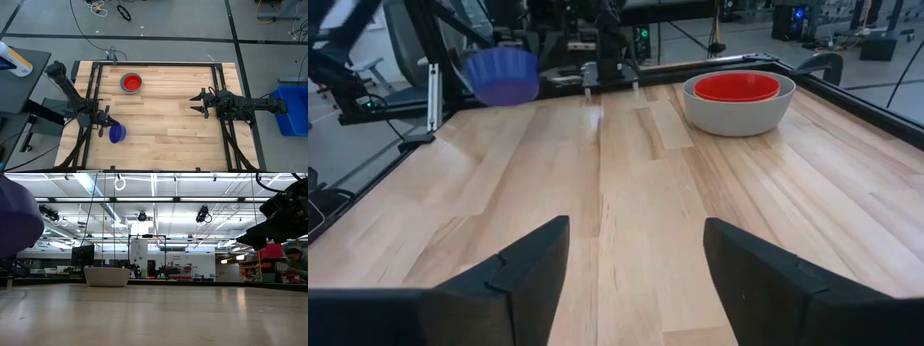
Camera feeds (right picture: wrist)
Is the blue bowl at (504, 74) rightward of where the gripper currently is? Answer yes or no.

no

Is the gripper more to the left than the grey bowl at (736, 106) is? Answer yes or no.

yes

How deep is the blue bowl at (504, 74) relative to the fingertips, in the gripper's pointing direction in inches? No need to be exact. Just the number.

14

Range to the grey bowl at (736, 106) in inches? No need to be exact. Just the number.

16

